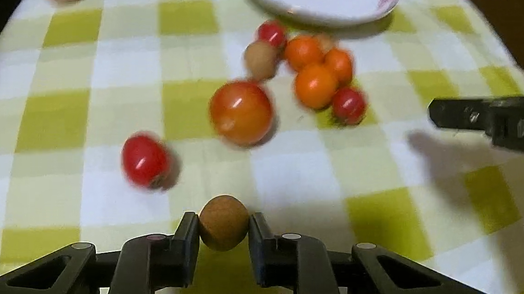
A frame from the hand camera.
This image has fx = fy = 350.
If the oval red tomato at pixel (146, 158) gets towed away from the middle of the image, which side goes first, left or right?
1. right
2. left
2
Viewing this photo on a small screen that starts at the top and scrolls down, which of the oval red tomato at pixel (146, 158) or the reddish-orange fruit at pixel (314, 83) comes into view last?
1. the reddish-orange fruit
2. the oval red tomato
2
Working up from the photo's lower edge, would the oval red tomato at pixel (146, 158) be met later than the reddish-orange fruit at pixel (314, 83)?
1. no
2. yes
1
Tallying items from right to left across the image, does the oval red tomato at pixel (146, 158) get tallied before the large tomato at pixel (240, 108)?
1. no
2. yes
1
